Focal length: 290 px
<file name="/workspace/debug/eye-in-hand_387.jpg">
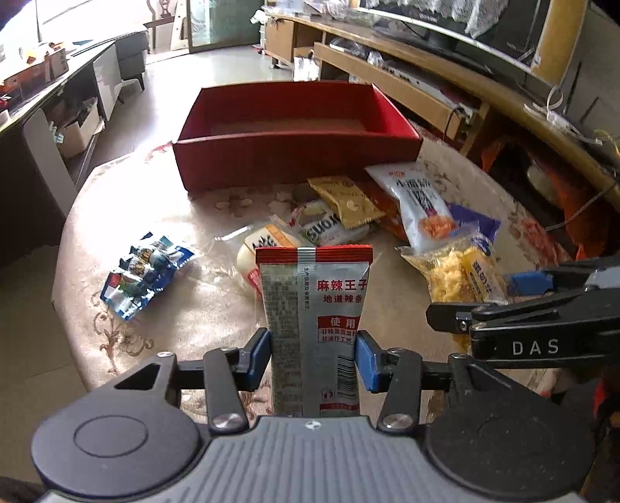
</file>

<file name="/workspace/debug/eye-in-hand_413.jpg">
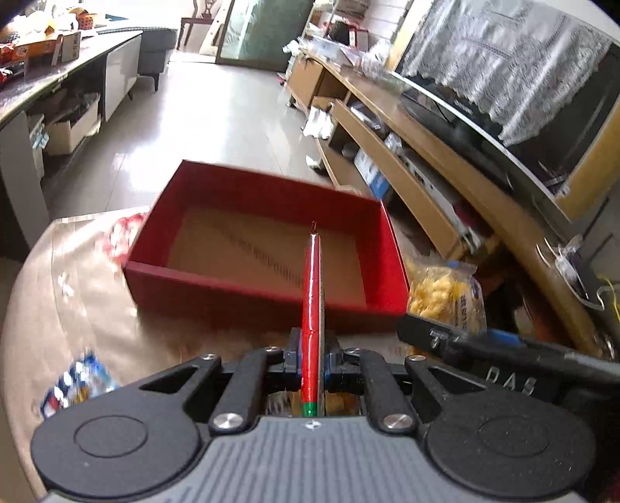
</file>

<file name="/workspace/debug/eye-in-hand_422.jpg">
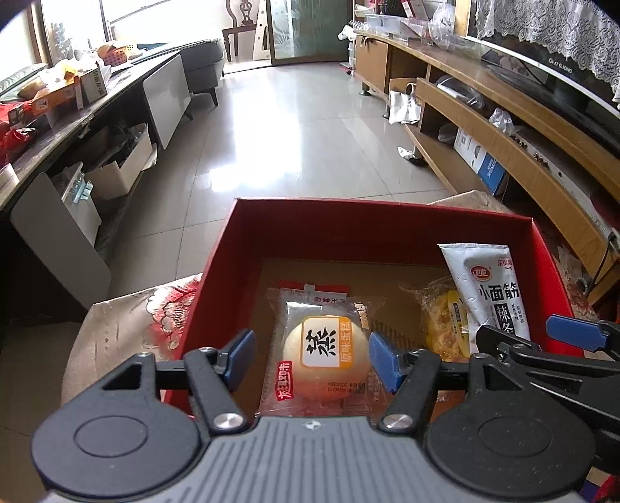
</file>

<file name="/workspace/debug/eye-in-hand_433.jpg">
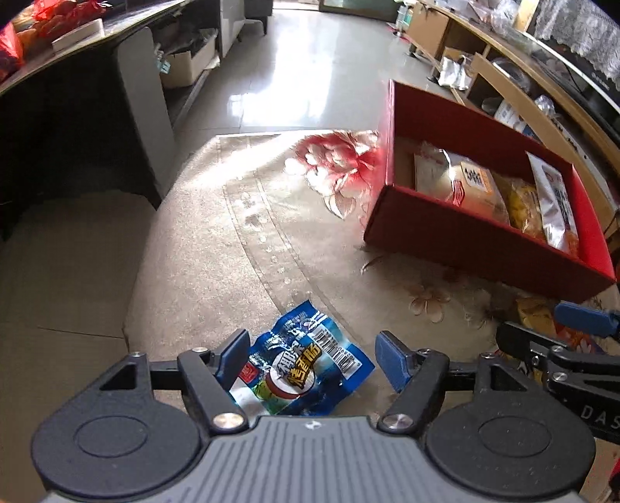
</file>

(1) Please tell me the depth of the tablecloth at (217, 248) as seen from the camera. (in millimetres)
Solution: Roughly 211 mm from the viewpoint.
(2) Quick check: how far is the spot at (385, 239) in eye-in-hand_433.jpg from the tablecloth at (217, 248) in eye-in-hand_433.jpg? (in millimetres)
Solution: approx 128 mm
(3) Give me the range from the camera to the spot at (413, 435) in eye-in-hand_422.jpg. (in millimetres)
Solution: I'd estimate 56 mm.
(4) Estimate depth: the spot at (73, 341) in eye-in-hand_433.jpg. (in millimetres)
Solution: Maybe 367 mm.
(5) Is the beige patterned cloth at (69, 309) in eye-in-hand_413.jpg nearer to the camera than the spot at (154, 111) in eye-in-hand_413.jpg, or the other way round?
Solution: Should be the beige patterned cloth at (69, 309) in eye-in-hand_413.jpg.
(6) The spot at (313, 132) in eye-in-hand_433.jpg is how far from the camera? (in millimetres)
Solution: Depth: 282 mm.
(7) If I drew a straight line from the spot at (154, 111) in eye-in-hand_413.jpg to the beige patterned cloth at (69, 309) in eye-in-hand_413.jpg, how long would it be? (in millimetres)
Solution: It's about 1231 mm.
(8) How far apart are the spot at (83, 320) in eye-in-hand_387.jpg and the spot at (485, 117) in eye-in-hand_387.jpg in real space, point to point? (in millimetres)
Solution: They're about 683 mm apart.
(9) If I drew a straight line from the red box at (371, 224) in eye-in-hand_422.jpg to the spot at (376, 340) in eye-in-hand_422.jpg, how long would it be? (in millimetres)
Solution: Around 129 mm, point to point.
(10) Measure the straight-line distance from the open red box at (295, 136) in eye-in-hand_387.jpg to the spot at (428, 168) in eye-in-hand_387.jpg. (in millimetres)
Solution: My estimate is 206 mm.
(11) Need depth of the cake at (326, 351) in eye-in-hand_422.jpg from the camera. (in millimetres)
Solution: Approximately 163 mm.
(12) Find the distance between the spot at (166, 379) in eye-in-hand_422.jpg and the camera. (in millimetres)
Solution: It's roughly 87 mm from the lens.
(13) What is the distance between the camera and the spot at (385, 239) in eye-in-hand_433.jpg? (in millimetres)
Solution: 214 mm, roughly.
